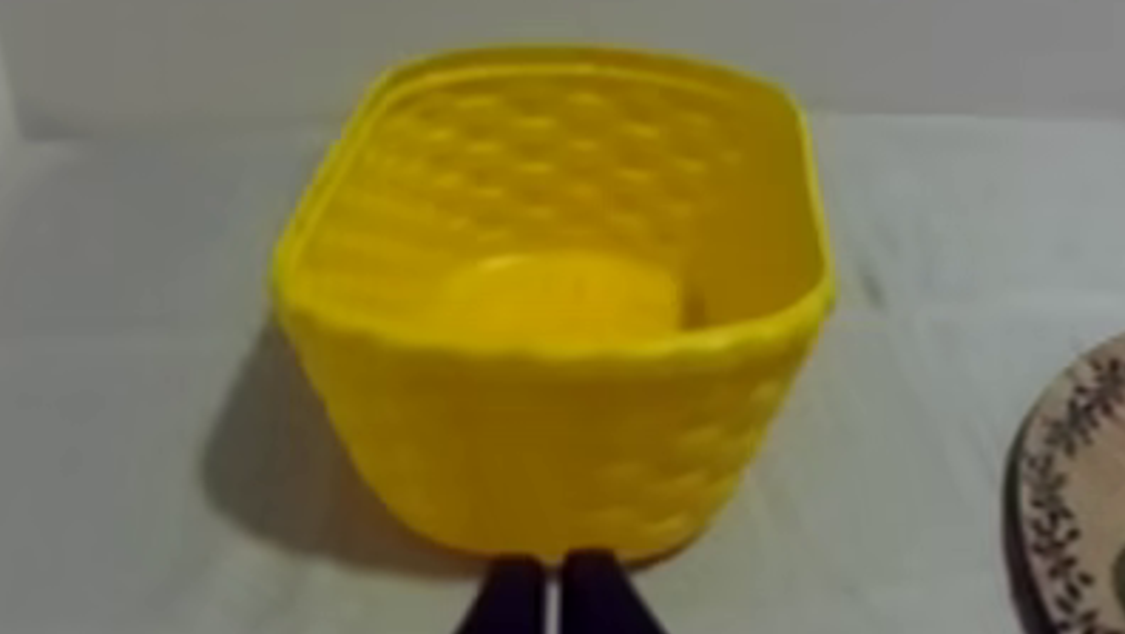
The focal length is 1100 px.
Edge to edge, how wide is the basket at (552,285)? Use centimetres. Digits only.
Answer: 17.8
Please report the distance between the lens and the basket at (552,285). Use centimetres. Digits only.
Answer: 54.2
